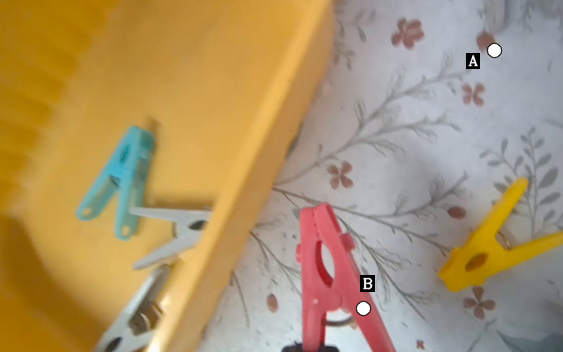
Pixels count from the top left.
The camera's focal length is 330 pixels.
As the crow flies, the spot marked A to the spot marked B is fourteen centimetres.
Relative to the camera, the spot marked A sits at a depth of sixteen centimetres.
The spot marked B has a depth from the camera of nine centimetres.
